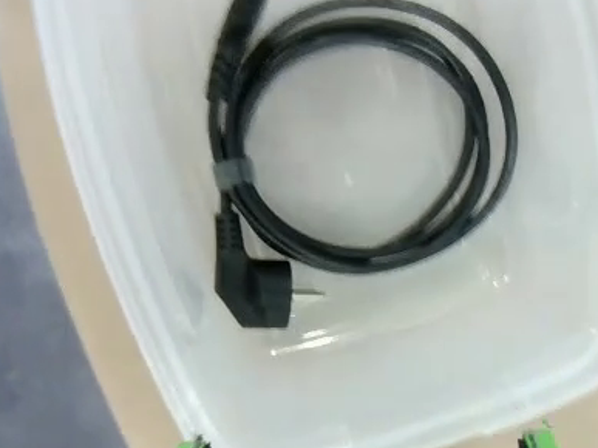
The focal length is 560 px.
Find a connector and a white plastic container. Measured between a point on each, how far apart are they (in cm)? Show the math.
Connector: pixel (254, 289), depth ≈ 27.1 cm
White plastic container: pixel (411, 362), depth ≈ 34.8 cm
Difference across the image ≈ 9.5 cm
Depth difference = 34.8 - 27.1 = 7.7 cm
Straight-line distance = √(difference across the image² + depth difference²) = √(9.5² + 7.7²) = 12.2 cm
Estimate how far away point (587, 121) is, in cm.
22.0
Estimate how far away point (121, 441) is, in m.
1.225
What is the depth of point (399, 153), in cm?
30.0
